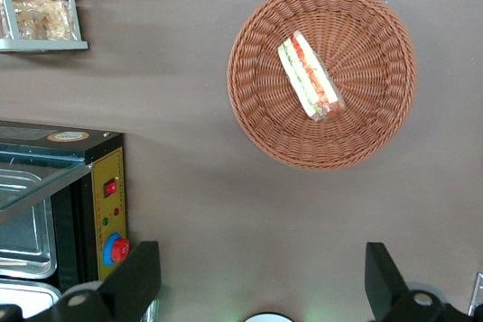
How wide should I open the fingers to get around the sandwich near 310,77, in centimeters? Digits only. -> 5.2
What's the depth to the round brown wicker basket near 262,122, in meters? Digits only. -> 0.600
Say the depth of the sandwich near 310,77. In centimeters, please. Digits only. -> 50.3
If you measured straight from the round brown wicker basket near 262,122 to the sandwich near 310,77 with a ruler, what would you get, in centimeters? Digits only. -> 13.8
